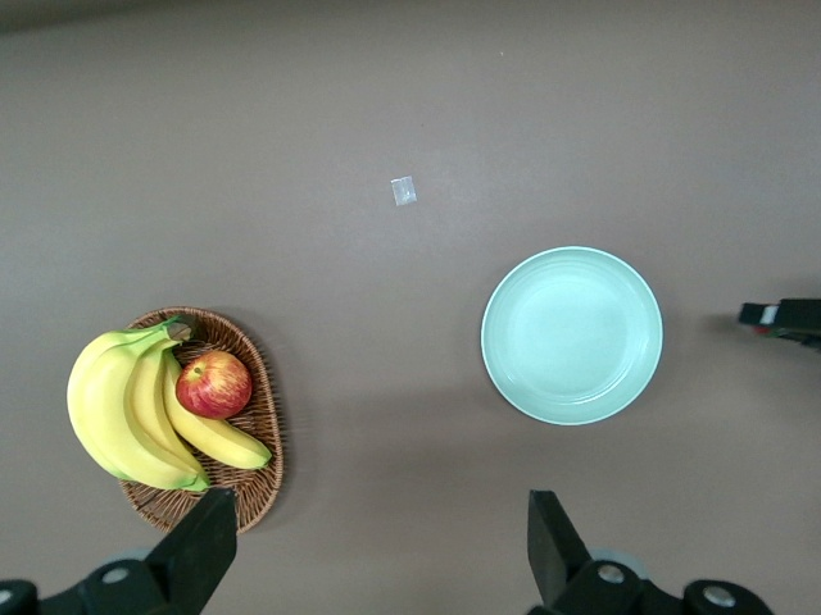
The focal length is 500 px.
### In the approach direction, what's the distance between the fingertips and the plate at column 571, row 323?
around 40.1 cm

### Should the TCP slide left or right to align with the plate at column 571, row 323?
right

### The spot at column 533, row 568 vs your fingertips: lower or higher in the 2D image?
lower

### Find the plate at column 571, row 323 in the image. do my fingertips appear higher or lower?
lower

